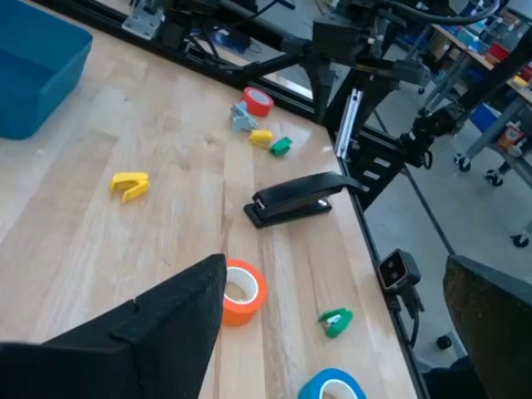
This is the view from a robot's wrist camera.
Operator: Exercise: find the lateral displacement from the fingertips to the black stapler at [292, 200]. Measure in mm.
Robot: 20 to the left
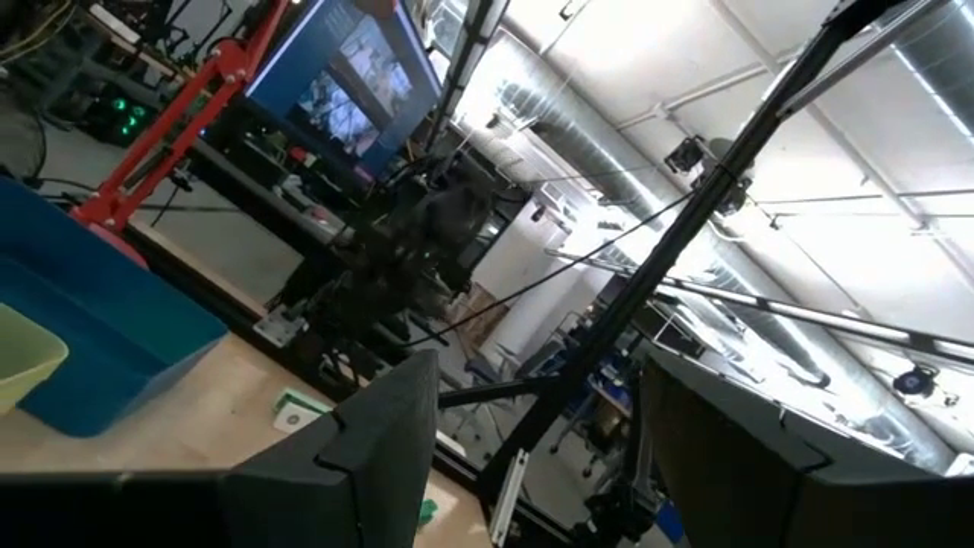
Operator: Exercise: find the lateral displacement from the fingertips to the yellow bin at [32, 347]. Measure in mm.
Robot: 316 to the left
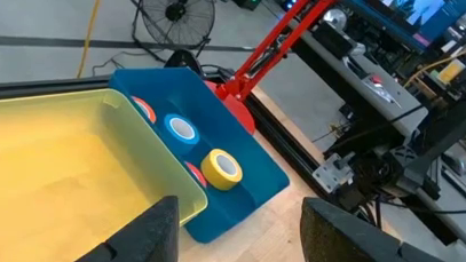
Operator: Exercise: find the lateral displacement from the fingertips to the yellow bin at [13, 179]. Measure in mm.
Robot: 200 to the left
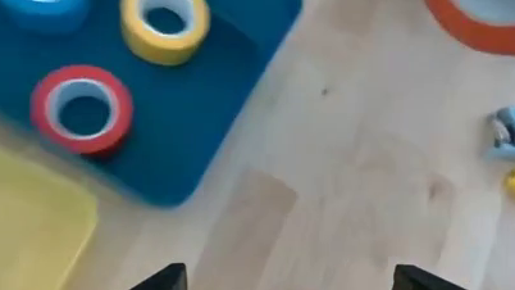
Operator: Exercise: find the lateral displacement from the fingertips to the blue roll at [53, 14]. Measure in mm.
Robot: 144 to the left
